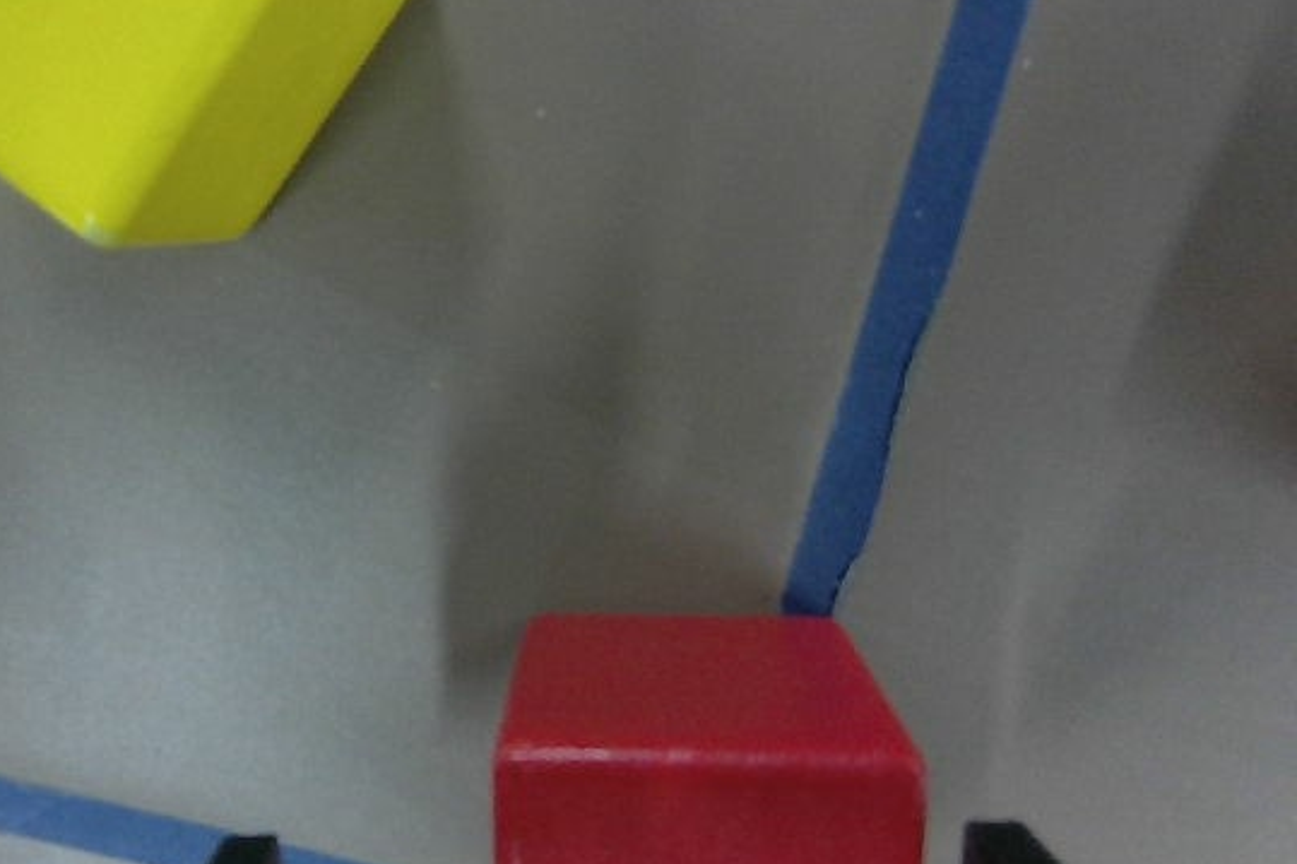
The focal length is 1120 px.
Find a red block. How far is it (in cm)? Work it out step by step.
Position in the image: (711, 776)
Endpoints: (496, 821), (922, 821)
Span in the image = 922 - 496 = 426 px
Real span ≈ 4.8 cm
Distance from the camera = focal length × real span / span in the image = 1120 × 4.8 / 426 = 12.6 cm
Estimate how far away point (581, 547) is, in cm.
17.4
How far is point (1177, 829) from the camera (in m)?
0.176
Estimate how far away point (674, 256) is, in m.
0.164
